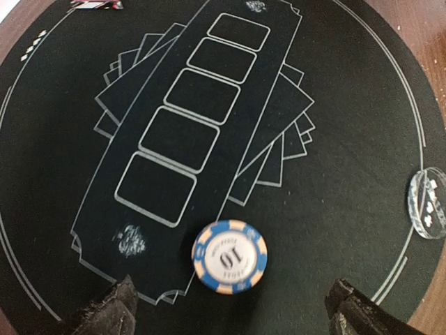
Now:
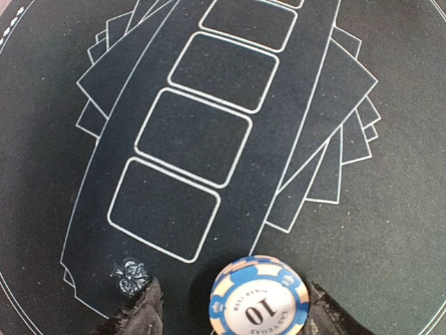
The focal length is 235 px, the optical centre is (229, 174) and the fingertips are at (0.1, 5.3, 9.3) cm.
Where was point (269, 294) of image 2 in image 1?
[237, 244]
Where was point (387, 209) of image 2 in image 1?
[321, 192]
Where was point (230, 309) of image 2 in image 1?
[209, 255]
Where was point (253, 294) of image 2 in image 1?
[226, 243]
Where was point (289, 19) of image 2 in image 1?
[250, 59]
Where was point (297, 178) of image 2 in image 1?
[250, 167]
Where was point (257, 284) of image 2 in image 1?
[229, 235]
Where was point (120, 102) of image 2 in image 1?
[129, 114]
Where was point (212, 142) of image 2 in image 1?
[192, 143]
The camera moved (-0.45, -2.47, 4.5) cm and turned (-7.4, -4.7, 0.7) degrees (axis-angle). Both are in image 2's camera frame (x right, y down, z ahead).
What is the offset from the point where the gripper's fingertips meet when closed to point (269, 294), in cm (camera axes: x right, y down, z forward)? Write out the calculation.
Match in image 1: (237, 244)
Lens distortion: too large to triangulate
Estimated depth ≈ 8.1 cm
Right of the camera ≈ 1.5 cm
Down from the camera ≈ 4.6 cm
From the fingertips = (right, down, depth) − fingertips = (1.5, 4.6, 8.1) − (0.1, 5.3, 9.3) = (1.4, -0.7, -1.2) cm
Would closing now pinch that exact spot? maybe
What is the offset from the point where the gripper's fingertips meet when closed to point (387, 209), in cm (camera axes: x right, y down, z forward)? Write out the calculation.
Match in image 1: (321, 192)
Lens distortion: too large to triangulate
Estimated depth ≈ 9.6 cm
Right of the camera ≈ 7.7 cm
Down from the camera ≈ 1.7 cm
From the fingertips = (right, down, depth) − fingertips = (7.7, 1.7, 9.6) − (0.1, 5.3, 9.3) = (7.6, -3.6, 0.3) cm
Would closing now pinch that exact spot? no
